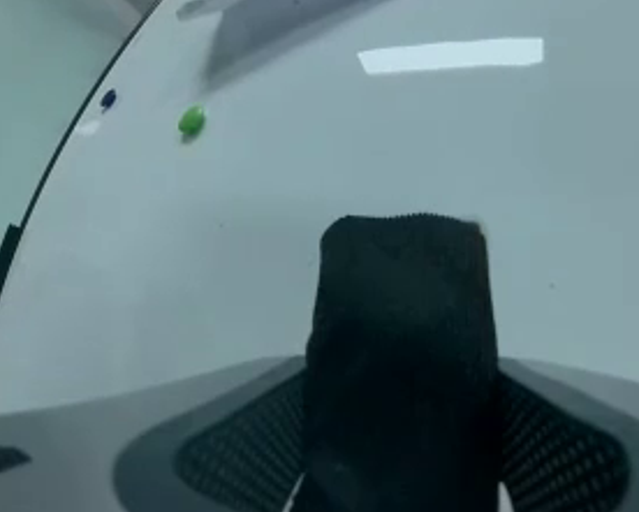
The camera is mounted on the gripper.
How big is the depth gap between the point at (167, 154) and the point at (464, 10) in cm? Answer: Seen from the camera, the point at (167, 154) lies further off than the point at (464, 10) by about 11.8 cm.
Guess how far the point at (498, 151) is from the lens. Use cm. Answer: The point at (498, 151) lies at roughly 16.1 cm from the camera.
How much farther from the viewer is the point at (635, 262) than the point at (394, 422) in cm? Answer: From the camera, the point at (635, 262) is more distant than the point at (394, 422) by 2.8 cm.
